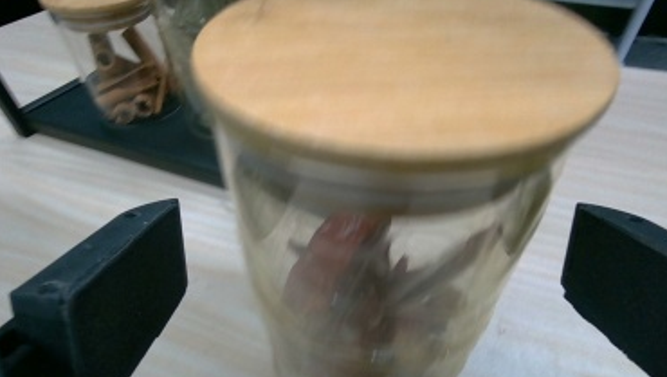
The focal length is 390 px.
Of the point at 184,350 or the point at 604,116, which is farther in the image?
the point at 604,116

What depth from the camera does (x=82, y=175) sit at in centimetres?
28.2

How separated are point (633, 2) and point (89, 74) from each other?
2.006m

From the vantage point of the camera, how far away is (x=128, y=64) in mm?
265

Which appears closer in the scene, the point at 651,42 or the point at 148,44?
the point at 148,44

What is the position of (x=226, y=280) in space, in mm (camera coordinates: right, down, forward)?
(-59, 50, 215)

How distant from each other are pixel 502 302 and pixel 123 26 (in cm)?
27.8

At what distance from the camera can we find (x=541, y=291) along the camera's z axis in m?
0.205

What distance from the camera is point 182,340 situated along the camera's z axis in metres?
0.191

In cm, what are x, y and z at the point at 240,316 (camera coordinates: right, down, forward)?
(-4.7, 6.5, 20.0)

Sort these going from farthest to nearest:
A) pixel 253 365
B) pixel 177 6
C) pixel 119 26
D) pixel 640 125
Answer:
pixel 640 125 → pixel 119 26 → pixel 177 6 → pixel 253 365

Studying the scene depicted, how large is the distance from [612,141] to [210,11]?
0.989ft

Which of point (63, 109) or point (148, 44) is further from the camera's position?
point (63, 109)

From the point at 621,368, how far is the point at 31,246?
321 mm

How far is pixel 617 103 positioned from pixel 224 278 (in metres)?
0.350

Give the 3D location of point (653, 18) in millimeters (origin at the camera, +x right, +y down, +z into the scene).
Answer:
(1464, -776, 1761)

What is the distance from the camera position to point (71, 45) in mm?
255

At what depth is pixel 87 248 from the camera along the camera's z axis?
0.067 meters

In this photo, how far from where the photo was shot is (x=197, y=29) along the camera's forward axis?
8.99 inches

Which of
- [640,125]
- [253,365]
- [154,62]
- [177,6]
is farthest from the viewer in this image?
[640,125]

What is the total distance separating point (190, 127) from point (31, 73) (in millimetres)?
249

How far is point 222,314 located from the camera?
7.89 inches

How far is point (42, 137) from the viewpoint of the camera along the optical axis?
0.318 meters
